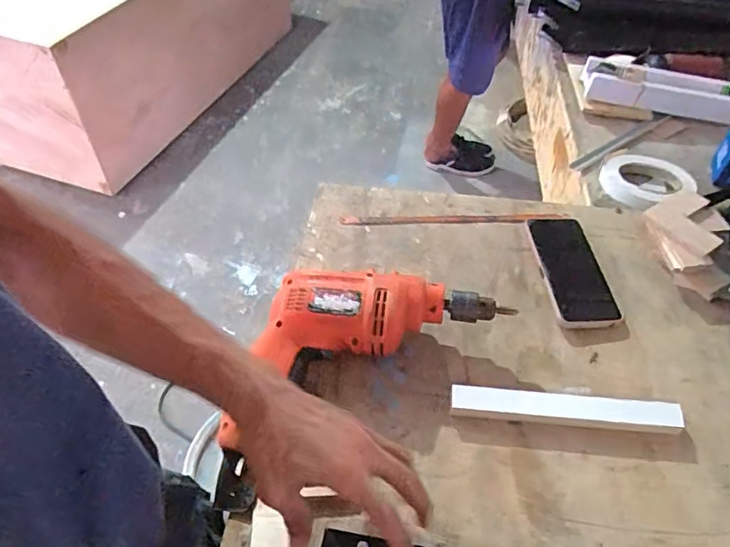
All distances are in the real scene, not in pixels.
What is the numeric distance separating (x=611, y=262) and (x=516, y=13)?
911 mm

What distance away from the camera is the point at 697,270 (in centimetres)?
60.4

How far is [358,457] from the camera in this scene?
39.3cm

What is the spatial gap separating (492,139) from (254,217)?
3.314ft

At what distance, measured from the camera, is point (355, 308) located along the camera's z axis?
533 millimetres

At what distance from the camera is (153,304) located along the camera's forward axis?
40.2 cm

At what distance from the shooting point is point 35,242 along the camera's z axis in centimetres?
37.8

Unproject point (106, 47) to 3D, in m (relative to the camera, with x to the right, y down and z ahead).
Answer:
(-0.786, -0.691, 1.676)

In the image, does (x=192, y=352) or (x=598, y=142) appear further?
(x=598, y=142)

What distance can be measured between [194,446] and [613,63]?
917 mm

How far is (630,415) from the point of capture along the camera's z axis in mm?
507

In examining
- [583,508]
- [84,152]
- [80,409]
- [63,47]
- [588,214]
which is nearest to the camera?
[80,409]

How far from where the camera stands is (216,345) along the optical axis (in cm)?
41.0

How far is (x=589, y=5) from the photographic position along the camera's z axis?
998mm

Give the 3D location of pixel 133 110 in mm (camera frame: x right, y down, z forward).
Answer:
(-743, -526, 1766)

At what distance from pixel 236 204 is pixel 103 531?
166.1cm

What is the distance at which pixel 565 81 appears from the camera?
3.199 feet

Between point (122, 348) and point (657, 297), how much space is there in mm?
566

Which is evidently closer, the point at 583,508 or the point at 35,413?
the point at 35,413

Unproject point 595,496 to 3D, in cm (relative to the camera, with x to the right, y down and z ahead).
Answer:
(21.2, 20.4, 47.5)

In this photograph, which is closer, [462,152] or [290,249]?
[290,249]

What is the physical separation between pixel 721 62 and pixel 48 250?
3.603 feet

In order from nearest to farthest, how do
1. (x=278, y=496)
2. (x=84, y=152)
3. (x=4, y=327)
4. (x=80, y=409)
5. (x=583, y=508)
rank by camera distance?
(x=4, y=327), (x=80, y=409), (x=278, y=496), (x=583, y=508), (x=84, y=152)
